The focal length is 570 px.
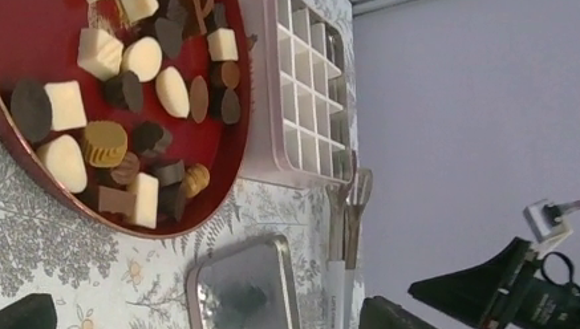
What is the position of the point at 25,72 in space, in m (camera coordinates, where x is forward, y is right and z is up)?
(0.324, -0.154, 0.054)

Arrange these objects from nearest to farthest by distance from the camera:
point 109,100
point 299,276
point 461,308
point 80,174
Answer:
point 80,174
point 109,100
point 461,308
point 299,276

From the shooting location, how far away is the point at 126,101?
1.228 feet

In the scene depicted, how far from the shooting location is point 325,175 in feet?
1.97

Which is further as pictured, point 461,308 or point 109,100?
point 461,308

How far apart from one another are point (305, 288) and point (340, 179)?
13.4 centimetres

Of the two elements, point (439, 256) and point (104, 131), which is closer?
point (104, 131)

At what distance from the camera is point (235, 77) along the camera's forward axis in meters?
0.52

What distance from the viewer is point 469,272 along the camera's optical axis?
60.0 centimetres

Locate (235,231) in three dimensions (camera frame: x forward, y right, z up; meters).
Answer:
(0.530, -0.052, -0.063)

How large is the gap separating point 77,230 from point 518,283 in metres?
0.42

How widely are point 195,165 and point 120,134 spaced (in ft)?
0.35

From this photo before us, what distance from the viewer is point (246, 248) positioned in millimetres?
539

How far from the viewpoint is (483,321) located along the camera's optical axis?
569mm

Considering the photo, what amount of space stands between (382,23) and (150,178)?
69.6 centimetres

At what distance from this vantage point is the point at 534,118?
34.50 inches

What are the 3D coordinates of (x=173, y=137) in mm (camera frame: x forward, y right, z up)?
(448, -93, 21)

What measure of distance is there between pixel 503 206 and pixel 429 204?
104mm

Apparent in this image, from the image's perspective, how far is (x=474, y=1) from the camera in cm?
94.5

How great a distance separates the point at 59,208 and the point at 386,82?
72.0cm

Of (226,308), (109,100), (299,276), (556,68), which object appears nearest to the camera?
(109,100)

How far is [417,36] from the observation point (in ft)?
3.18
